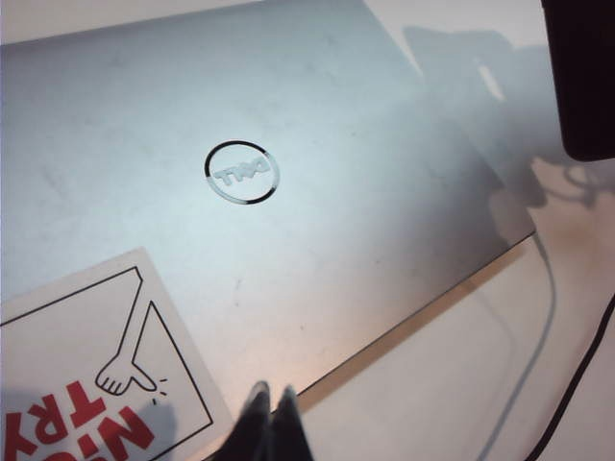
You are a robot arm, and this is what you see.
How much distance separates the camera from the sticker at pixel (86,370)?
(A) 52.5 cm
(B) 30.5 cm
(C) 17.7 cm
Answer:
(C) 17.7 cm
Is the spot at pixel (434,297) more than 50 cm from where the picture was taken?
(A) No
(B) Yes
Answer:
(A) No
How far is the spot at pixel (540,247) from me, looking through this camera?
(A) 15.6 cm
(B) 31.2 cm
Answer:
(B) 31.2 cm
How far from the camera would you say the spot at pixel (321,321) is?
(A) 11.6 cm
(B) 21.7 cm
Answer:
(B) 21.7 cm
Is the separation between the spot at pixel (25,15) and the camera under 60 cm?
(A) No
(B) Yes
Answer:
(B) Yes
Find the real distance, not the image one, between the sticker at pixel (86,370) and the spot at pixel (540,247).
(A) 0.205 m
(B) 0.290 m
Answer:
(B) 0.290 m
